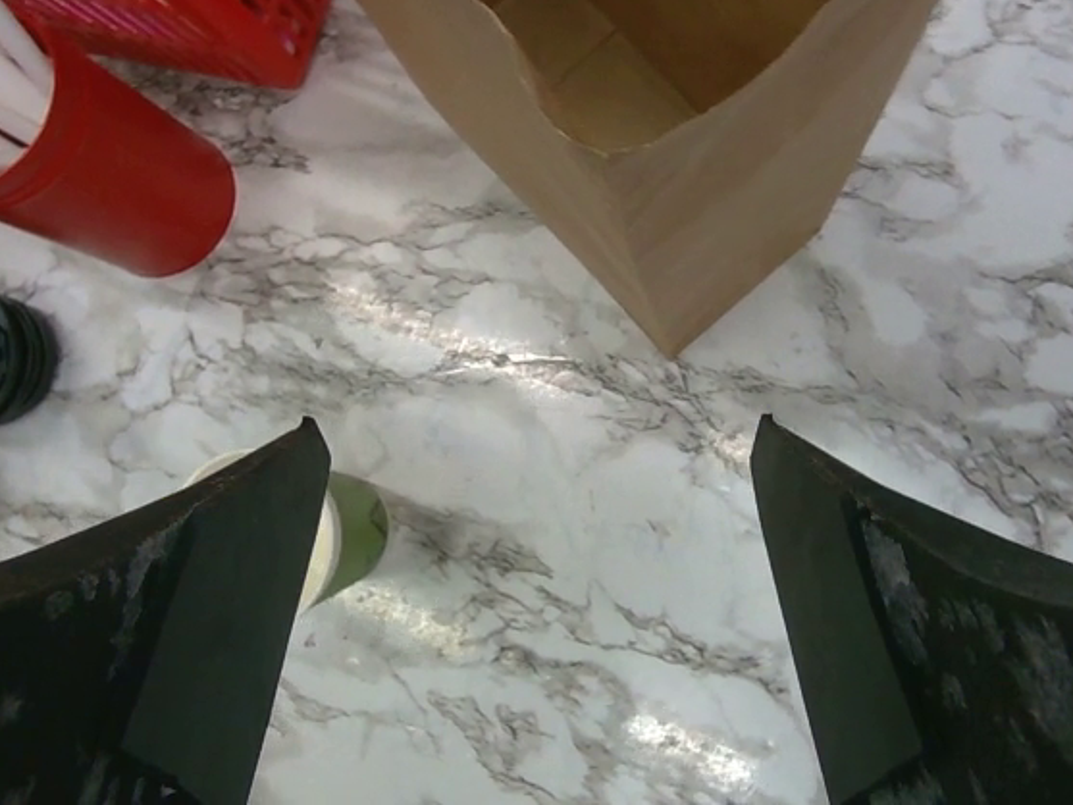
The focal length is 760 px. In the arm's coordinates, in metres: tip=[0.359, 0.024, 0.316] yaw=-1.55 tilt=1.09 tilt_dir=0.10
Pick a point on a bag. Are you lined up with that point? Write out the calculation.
Bag: pixel (671, 58)
Spot straight below the gripper: (632, 489)
Error right in the picture ≈ 0.033 m
Error up in the picture ≈ 0.247 m
Picture right, in the arm's axes = (cos(yaw), sin(yaw)) = (cos(-1.55), sin(-1.55)) = (0.021, -1.000)
Picture up, in the arm's axes = (-sin(yaw), cos(yaw)) = (1.000, 0.021)
Move = error right · picture right + error up · picture up = 0.033 · (0.021, -1.000) + 0.247 · (1.000, 0.021) = (0.248, -0.028) m
Goal = tip + move = (0.359, 0.024) + (0.248, -0.028) = (0.607, -0.004) m
Length of the move = √(0.248² + (-0.028)²) = 0.250 m
Lined up (within 0.02 m)? 0.250 ≥ 0.02, so no
